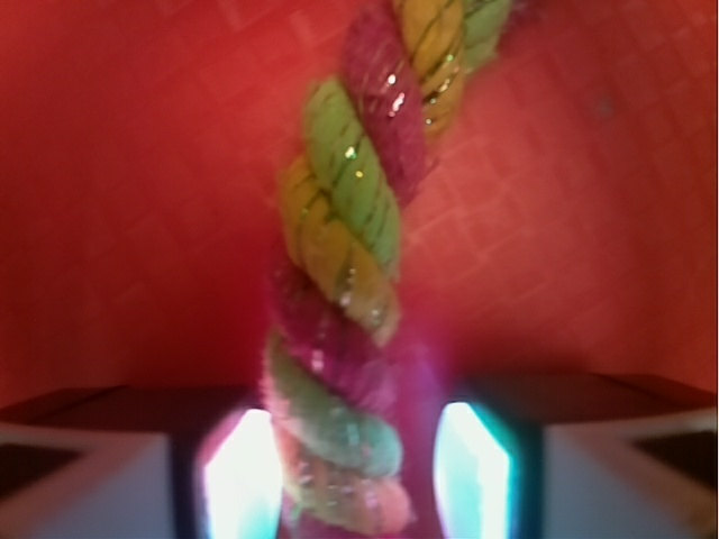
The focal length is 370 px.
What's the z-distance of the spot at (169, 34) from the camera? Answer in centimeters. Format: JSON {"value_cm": 6.9}
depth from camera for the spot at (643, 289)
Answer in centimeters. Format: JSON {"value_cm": 7.8}
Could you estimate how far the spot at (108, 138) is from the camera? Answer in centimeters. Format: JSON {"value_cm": 7.2}
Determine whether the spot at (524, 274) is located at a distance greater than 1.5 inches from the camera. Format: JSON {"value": true}
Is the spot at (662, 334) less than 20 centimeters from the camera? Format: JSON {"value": true}
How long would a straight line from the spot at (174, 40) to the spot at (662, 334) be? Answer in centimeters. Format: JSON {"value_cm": 12.3}
